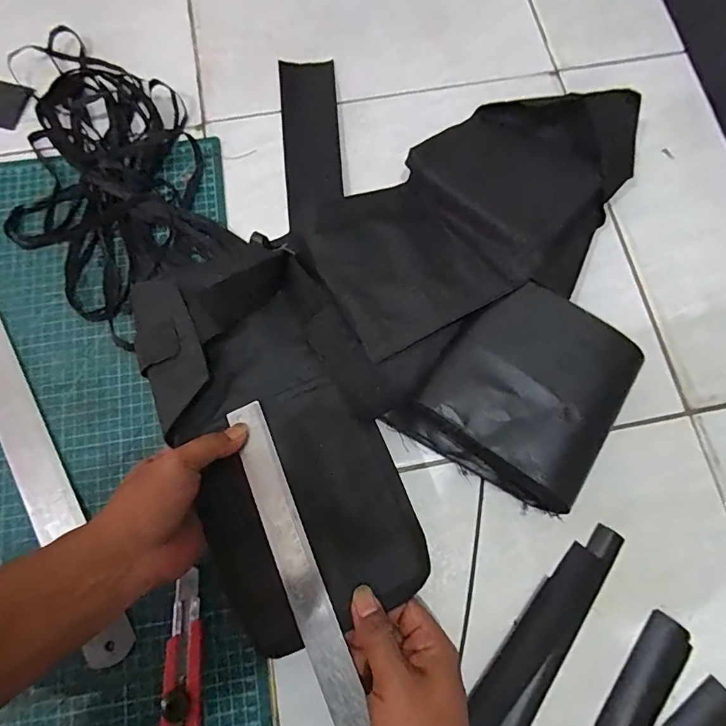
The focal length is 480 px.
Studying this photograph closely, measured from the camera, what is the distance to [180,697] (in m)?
0.36

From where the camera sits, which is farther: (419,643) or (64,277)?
(64,277)

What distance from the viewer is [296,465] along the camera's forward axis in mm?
380

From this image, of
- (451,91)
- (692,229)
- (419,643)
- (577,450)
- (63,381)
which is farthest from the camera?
(451,91)

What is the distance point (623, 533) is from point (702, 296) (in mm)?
244

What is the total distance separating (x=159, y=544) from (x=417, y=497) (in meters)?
0.20

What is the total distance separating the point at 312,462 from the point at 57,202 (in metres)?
0.37

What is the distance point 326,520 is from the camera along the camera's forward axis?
0.36m

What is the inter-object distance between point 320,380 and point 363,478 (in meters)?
0.09

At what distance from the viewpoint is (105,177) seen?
46.9cm

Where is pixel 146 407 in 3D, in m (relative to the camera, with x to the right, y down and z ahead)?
(-0.195, 0.040, 0.430)

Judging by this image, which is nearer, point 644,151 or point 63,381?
point 63,381

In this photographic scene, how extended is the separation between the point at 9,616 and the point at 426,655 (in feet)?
0.81

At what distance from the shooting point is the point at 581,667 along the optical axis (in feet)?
1.23

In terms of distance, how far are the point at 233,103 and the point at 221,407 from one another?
1.162 ft

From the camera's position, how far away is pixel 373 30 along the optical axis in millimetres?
556

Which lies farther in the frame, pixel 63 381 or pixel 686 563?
pixel 63 381

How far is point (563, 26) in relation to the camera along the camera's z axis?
567mm

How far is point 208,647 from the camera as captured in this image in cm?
37.2

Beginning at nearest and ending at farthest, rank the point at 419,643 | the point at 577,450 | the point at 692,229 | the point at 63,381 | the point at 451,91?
the point at 419,643, the point at 577,450, the point at 63,381, the point at 692,229, the point at 451,91

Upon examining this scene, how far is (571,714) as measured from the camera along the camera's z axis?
365 millimetres

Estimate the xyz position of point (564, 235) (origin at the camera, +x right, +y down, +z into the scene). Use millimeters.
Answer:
(184, -116, 436)

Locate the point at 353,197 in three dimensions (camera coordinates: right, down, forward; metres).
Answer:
(-0.009, -0.167, 0.481)
